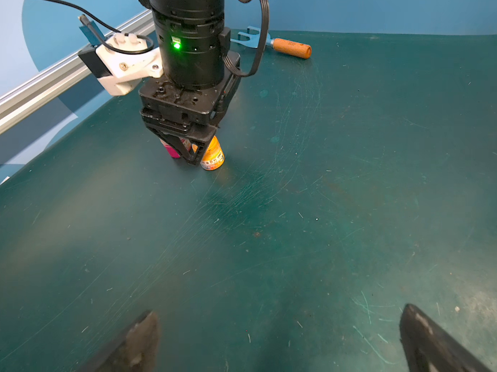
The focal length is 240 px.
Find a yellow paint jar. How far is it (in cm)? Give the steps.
Location: (213, 158)
Edge pixels: (208, 170), (220, 145)
Apparent size = √((220 - 208)² + (170 - 145)²) = 28 px
Actual size ≈ 3.4 cm
Distance = focal length · actual size / apparent size = 240 · 3.4 / 28 = 29.1 cm
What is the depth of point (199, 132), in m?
0.220
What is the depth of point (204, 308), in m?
0.215
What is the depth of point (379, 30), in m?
0.489
